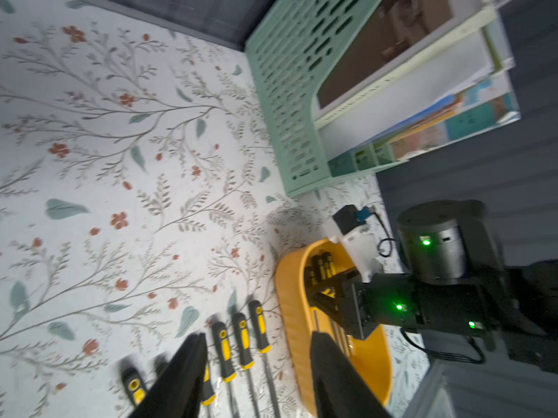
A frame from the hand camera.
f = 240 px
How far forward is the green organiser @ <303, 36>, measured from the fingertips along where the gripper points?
approximately 316 millimetres

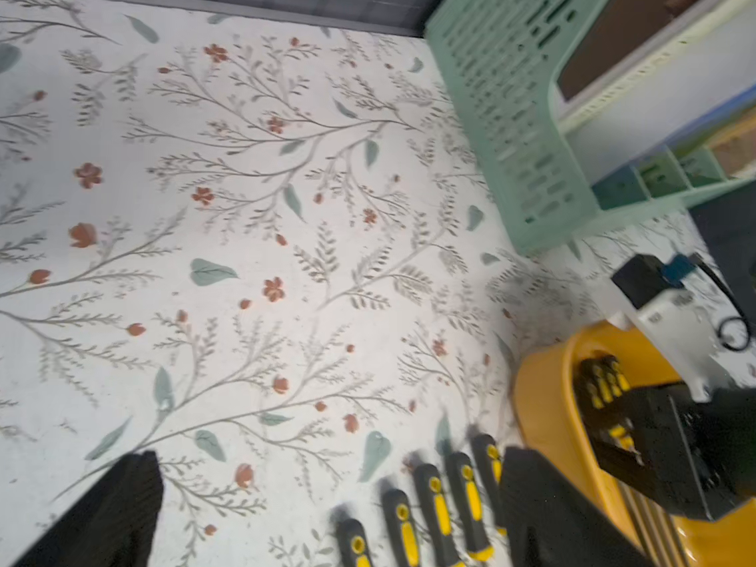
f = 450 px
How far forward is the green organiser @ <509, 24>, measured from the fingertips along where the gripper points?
approximately 368 millimetres

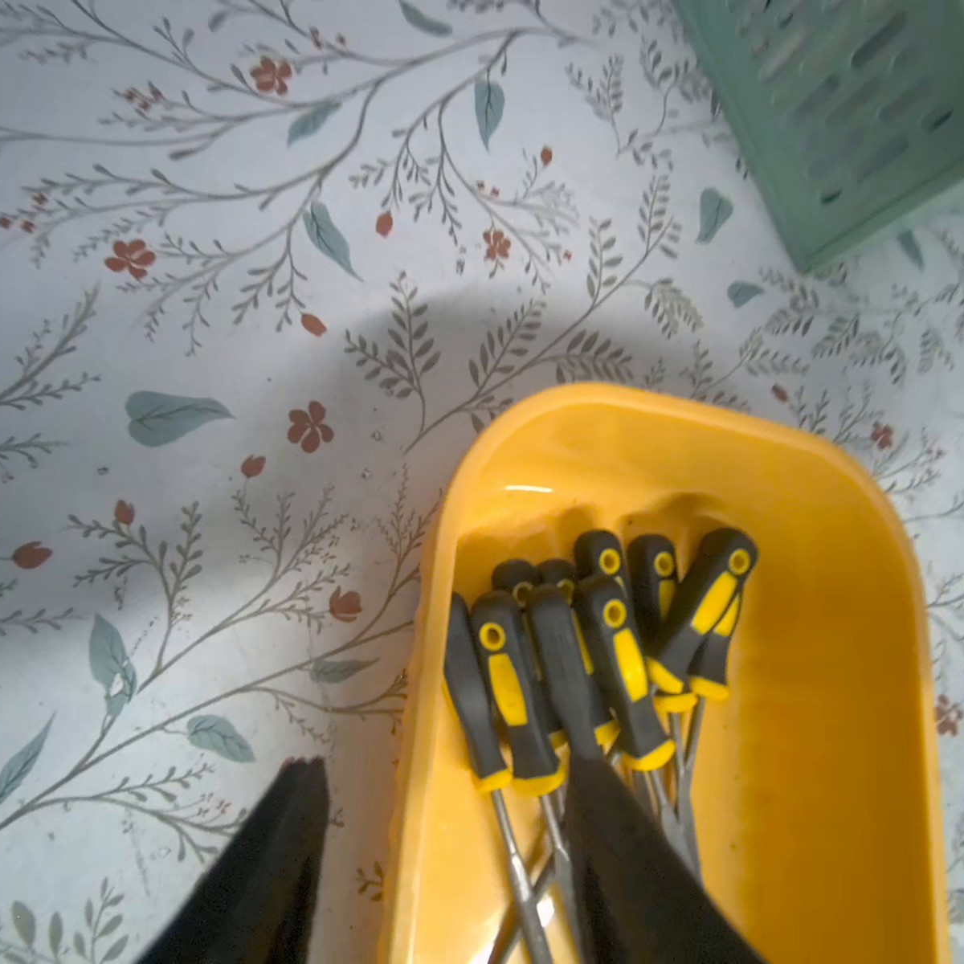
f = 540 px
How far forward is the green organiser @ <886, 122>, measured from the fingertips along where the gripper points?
approximately 188 millimetres

